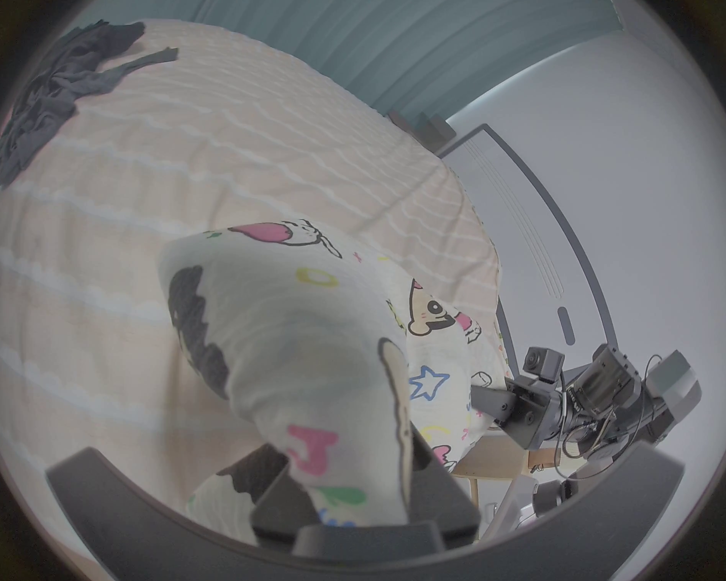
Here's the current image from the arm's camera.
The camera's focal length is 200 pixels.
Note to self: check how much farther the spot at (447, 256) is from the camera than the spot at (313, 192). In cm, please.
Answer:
23.3 cm
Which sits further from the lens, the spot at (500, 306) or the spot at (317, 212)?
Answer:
the spot at (500, 306)
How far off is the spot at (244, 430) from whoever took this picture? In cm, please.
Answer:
11.3 cm
